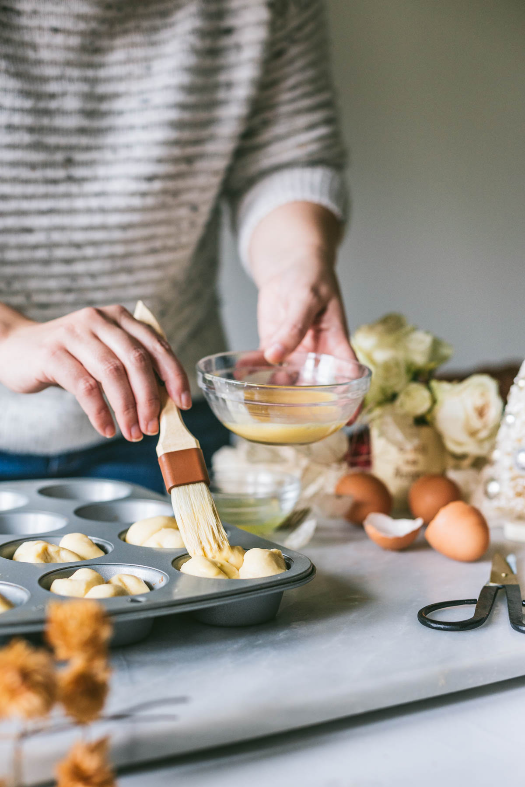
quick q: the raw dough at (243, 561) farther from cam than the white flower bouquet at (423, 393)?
nope
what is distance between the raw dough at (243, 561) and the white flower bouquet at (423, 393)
approximately 0.332 m
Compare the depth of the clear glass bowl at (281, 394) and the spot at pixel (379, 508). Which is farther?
the spot at pixel (379, 508)
